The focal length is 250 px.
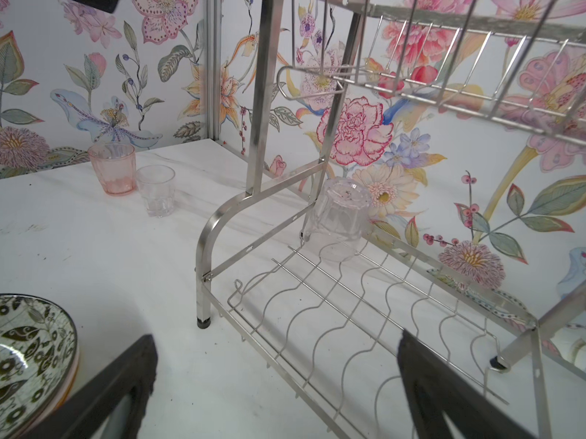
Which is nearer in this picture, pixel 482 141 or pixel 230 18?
pixel 482 141

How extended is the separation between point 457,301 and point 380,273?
12.3 centimetres

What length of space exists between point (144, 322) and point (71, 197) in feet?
1.00

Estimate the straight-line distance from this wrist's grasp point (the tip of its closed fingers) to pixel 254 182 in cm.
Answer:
18.6

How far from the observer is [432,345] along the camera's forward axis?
35.6cm

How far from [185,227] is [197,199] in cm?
8.5

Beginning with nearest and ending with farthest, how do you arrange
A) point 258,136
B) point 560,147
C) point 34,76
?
1. point 258,136
2. point 560,147
3. point 34,76

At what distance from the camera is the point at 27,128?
1.492ft

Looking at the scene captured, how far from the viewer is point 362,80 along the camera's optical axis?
0.47 metres

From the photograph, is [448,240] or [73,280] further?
[448,240]

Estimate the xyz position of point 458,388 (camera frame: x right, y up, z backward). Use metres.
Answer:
(0.044, -0.042, -0.072)

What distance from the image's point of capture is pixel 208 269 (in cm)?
25.6

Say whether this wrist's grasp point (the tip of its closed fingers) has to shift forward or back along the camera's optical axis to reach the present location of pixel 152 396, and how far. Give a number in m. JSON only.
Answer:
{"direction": "forward", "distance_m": 0.145}

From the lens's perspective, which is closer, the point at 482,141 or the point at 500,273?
the point at 482,141

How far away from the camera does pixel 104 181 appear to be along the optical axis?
1.387ft

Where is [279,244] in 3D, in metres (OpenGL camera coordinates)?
(-0.026, -0.040, -0.444)

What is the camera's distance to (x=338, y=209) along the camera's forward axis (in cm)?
33.1

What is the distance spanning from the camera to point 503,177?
39.4 cm

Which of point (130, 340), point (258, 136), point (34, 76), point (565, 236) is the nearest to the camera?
point (258, 136)

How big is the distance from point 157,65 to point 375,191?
1.958 feet

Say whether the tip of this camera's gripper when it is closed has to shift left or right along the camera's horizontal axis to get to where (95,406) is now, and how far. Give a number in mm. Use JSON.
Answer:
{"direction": "left", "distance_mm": 44}

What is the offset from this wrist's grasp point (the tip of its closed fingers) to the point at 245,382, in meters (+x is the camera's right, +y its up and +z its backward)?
(-0.044, -0.118, -0.174)

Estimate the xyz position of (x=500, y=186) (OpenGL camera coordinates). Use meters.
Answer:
(0.315, 0.049, -0.400)

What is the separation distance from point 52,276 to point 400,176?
1.868 ft

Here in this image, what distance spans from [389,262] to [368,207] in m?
0.18

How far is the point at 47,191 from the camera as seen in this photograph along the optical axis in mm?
419

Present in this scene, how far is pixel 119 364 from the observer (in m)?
0.07
